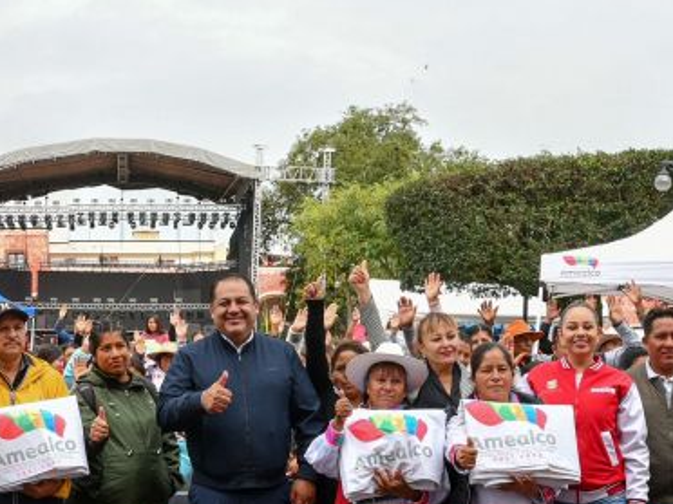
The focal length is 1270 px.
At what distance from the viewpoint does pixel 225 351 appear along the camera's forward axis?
5.86 meters

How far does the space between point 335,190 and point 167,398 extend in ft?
149

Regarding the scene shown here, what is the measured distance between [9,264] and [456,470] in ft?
120

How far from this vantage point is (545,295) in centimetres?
1651

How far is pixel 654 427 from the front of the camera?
6019 mm

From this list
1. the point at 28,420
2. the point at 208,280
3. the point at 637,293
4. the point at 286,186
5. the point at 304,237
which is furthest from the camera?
the point at 286,186

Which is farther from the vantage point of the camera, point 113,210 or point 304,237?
point 304,237

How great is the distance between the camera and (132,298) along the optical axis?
38.1 meters

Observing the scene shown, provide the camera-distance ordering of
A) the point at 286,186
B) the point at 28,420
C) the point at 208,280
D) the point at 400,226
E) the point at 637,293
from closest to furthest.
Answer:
1. the point at 28,420
2. the point at 637,293
3. the point at 400,226
4. the point at 208,280
5. the point at 286,186

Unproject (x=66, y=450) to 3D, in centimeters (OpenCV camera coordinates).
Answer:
(-115, 84, 527)

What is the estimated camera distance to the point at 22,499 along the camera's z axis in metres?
5.44

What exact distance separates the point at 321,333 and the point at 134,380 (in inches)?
36.2

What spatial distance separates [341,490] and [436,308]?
1.63 m

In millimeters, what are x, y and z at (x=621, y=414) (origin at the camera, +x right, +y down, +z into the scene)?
(1266, 731, 5737)

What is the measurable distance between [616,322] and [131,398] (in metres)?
4.03

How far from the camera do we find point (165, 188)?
3554 cm

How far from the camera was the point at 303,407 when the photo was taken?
5857 mm

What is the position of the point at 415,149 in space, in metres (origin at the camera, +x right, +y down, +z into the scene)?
(3.37, -4.45, 56.11)

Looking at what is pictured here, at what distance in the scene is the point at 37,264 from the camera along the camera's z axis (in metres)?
38.0

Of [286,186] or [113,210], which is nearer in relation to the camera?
[113,210]

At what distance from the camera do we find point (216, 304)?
571 centimetres

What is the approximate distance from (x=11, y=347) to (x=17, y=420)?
436mm

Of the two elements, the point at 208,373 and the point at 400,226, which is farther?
the point at 400,226
